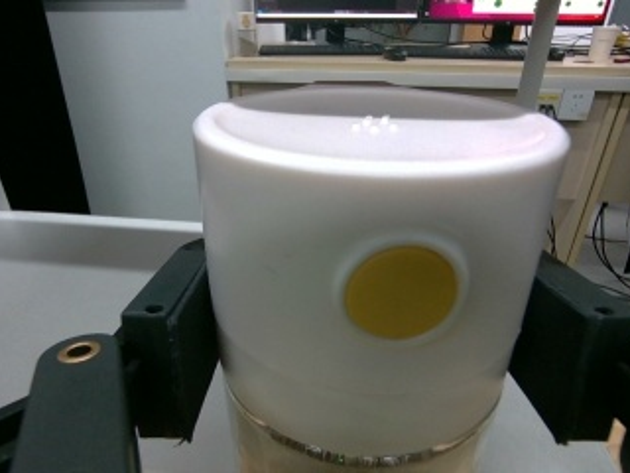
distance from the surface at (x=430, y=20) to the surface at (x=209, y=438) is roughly 171 centimeters
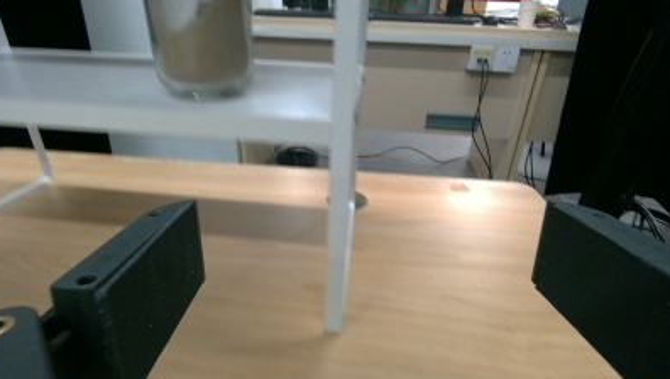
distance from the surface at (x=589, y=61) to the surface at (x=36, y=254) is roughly 138 centimeters
